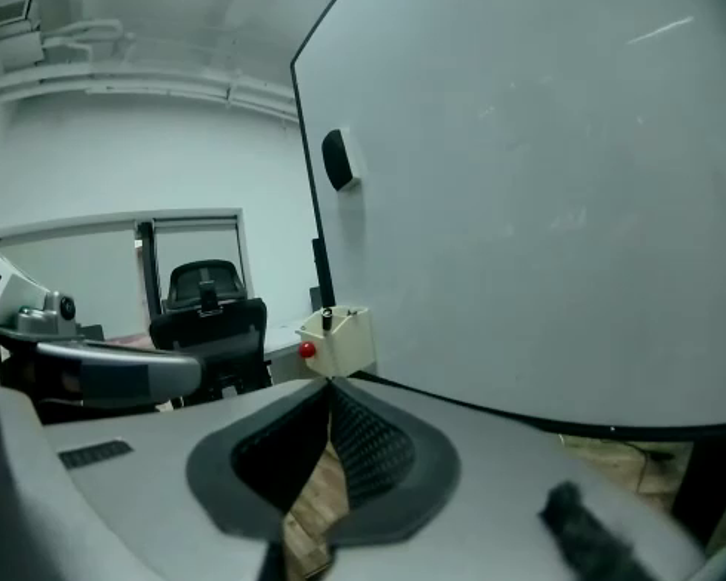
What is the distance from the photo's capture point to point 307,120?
0.452m

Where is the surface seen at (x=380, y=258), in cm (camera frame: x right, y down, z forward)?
(2.9, -5.3, 37.6)

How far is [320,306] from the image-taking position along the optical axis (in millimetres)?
1954

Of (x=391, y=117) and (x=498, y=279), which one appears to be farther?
(x=391, y=117)

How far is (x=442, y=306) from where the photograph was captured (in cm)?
30.8

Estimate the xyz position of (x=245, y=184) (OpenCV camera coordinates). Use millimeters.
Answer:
(-1034, -942, 1678)

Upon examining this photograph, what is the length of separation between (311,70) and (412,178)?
1.448ft

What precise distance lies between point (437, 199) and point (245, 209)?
1892mm

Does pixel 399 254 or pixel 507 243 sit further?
pixel 399 254

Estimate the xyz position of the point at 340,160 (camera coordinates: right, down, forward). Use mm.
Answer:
(-36, -229, 355)

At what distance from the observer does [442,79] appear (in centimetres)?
21.7

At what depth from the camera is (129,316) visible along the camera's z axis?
3.787 feet

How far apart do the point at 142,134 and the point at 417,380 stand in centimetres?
239.7

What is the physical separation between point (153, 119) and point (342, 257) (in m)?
2.230

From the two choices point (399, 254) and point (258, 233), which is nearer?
point (399, 254)

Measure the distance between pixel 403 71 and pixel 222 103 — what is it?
2.348 metres

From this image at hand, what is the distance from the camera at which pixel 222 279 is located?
0.846 meters

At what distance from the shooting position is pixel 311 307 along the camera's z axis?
2109 millimetres

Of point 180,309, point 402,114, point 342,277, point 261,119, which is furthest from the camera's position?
point 261,119

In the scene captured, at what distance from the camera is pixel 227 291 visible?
0.851m

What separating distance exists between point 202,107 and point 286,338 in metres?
2.199

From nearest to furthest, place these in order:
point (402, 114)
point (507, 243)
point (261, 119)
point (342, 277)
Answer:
point (507, 243) < point (402, 114) < point (342, 277) < point (261, 119)

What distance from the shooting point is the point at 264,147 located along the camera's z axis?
1784 millimetres
